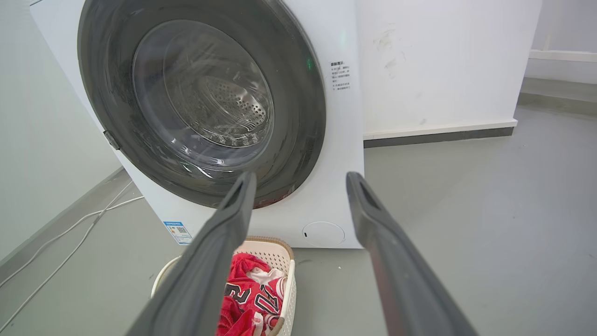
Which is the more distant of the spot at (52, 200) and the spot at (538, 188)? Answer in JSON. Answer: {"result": "spot at (52, 200)"}
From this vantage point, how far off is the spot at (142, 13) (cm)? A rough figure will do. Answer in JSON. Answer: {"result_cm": 37}
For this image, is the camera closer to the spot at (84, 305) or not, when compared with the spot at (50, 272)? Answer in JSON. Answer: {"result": true}
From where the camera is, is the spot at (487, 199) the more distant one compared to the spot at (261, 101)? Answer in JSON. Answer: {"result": true}
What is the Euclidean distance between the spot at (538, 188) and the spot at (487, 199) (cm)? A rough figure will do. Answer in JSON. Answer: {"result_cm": 18}
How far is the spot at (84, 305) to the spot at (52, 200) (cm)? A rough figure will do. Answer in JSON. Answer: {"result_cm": 65}
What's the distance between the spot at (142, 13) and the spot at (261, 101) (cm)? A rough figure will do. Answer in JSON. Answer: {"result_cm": 24}
